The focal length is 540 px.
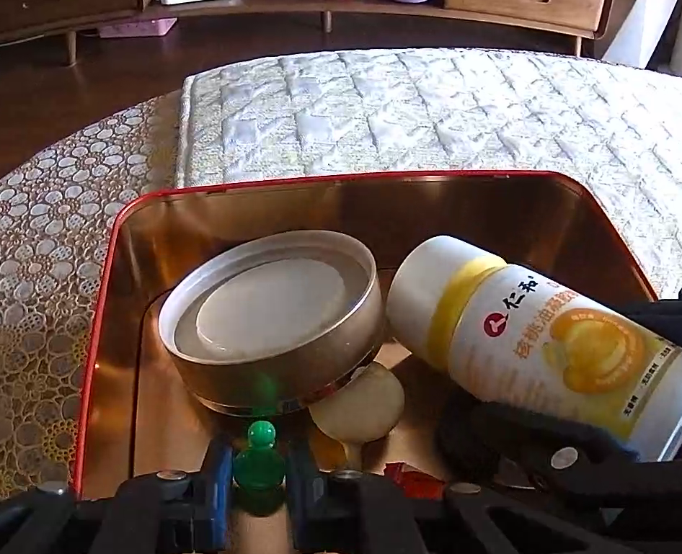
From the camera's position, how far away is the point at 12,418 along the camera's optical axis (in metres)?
0.18

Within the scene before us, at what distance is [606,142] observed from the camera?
1.113ft

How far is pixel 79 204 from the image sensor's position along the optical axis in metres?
0.27

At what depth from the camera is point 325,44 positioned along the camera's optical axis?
1473mm

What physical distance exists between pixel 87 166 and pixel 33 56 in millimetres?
1582

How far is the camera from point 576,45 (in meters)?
1.45

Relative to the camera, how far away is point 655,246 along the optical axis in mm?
272

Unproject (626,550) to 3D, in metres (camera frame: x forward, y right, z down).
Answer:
(0.065, 0.045, 0.039)

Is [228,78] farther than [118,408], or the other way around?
[228,78]

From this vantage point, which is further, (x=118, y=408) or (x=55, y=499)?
(x=118, y=408)

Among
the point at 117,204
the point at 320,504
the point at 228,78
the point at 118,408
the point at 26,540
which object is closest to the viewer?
the point at 26,540

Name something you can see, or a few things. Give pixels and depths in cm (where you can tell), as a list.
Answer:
- small green pawn (260, 464): 13.9 cm
- red-rimmed golden tin tray (120, 244): 16.6 cm
- red scrap (412, 478)
- round gold tin (275, 320): 16.1 cm
- quilted cloth (480, 114): 34.1 cm

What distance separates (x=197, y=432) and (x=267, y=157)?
16.0 centimetres

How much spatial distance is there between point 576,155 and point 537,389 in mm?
237

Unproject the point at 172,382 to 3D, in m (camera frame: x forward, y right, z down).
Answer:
(0.194, -0.063, 0.040)

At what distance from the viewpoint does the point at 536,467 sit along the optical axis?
12.3cm

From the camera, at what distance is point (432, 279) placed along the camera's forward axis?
16.9 centimetres

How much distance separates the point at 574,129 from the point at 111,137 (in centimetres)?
31.2
